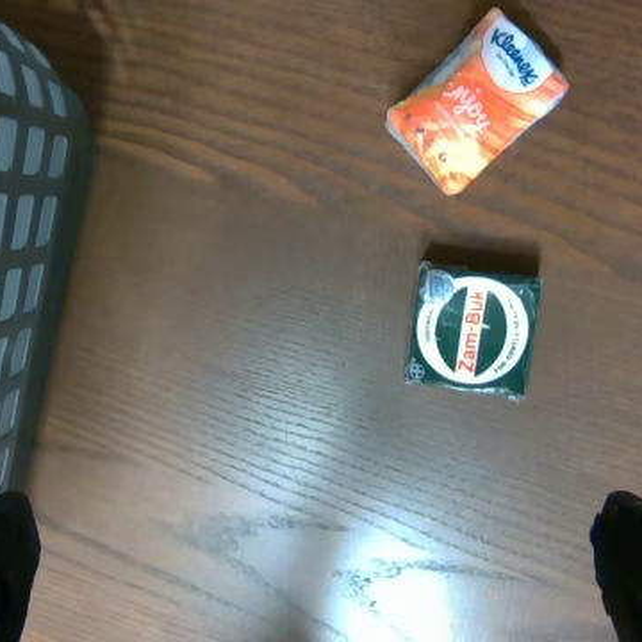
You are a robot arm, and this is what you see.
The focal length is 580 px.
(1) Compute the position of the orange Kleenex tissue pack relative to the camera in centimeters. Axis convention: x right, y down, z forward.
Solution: (8.7, -11.0, 27.0)
